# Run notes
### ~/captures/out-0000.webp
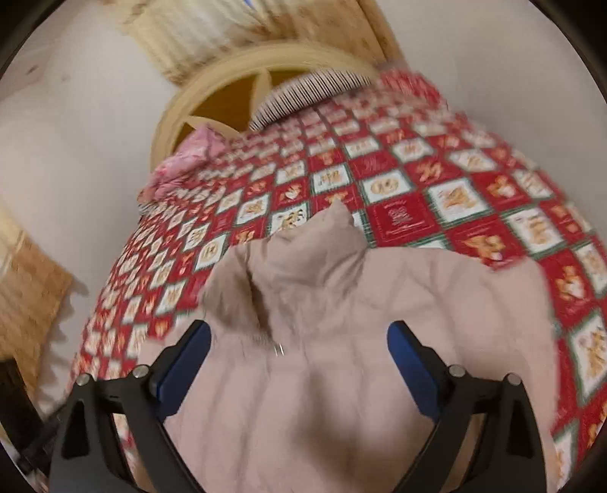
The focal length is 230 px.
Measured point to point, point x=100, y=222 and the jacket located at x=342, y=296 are 2.182 m apart.
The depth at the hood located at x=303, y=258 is 0.243 m.
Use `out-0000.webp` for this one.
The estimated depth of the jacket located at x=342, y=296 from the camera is 0.237 m.
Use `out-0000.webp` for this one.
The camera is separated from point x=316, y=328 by 0.232 m.
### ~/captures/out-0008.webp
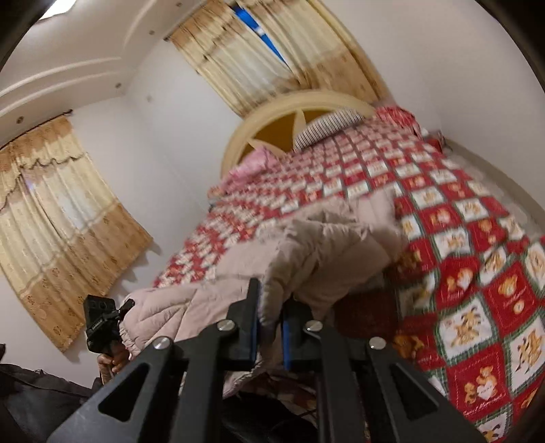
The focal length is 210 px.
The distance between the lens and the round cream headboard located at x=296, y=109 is 1.691 m.
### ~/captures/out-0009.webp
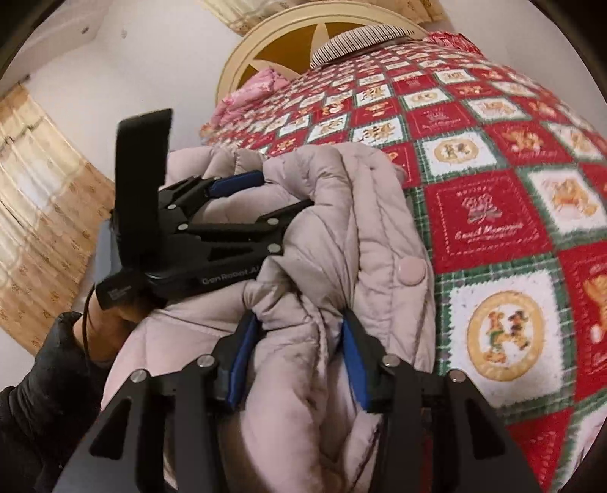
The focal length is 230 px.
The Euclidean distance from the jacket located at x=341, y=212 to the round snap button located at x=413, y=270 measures 0.051 m.
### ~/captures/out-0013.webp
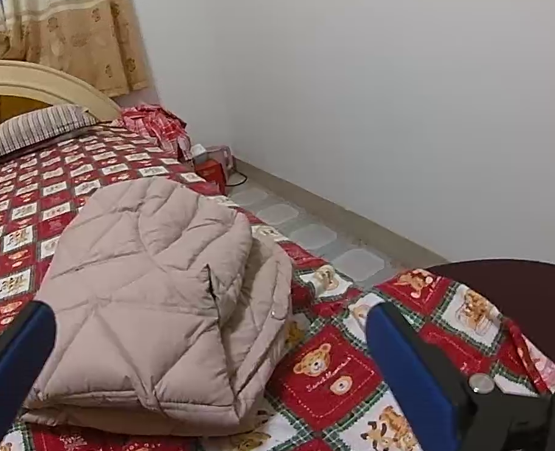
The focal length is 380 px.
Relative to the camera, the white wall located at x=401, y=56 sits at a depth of 1.110 m.
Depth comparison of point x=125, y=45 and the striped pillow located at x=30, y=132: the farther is point x=125, y=45.
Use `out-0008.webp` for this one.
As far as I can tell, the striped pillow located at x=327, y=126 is 1.452 m from the camera.
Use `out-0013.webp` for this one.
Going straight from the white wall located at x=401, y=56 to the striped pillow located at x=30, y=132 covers 1.545 m.
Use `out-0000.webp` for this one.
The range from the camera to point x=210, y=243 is 0.493 m.
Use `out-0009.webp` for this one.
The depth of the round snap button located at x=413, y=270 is 0.107 m.
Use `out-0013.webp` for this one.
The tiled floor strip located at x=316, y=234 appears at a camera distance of 1.756 m.
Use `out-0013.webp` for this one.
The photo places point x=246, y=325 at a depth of 0.314 m.
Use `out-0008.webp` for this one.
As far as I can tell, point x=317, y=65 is 1.384 m from the camera.
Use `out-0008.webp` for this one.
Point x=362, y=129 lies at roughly 1.221 m from the camera.
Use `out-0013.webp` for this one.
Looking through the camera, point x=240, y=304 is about 0.328 m away.
